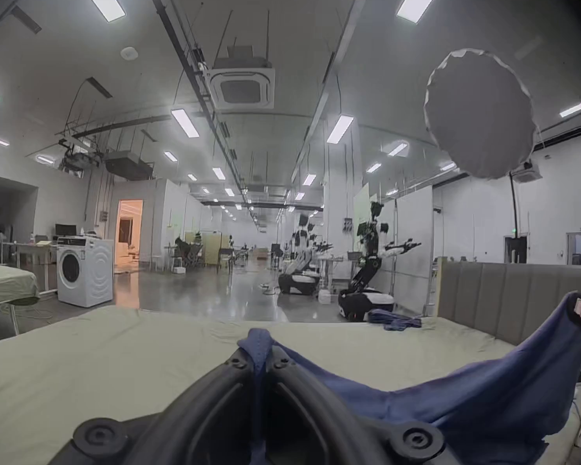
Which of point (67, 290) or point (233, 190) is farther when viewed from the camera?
point (233, 190)

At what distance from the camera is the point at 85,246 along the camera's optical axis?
5.875 feet

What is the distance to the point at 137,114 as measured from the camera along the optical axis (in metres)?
5.53

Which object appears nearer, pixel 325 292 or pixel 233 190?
pixel 325 292

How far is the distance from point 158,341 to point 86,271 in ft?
7.16

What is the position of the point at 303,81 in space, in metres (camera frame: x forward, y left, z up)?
(5.183, -0.479, 4.086)

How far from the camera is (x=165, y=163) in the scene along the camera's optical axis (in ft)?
23.75

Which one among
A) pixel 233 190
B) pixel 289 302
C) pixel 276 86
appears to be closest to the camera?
pixel 289 302

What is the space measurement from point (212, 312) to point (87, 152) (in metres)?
6.97

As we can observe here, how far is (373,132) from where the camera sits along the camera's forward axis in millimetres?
7416

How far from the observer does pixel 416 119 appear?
6.08m

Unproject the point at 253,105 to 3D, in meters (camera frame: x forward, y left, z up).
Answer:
(3.545, 0.581, 2.269)

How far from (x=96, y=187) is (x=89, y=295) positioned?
245.37 inches

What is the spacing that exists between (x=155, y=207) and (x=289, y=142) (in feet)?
17.61

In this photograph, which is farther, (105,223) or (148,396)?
(105,223)

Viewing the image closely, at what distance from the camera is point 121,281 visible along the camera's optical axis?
3.81 m

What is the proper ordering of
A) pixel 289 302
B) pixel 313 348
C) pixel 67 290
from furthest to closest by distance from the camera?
pixel 289 302, pixel 67 290, pixel 313 348

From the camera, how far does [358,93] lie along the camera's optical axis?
5.45 meters

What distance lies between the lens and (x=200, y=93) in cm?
352.5

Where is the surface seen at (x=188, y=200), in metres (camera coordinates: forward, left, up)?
(7.591, 3.710, 1.234)

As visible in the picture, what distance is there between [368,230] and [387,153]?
6.47m

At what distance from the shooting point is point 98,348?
0.45 meters

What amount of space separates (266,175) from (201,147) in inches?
117.53
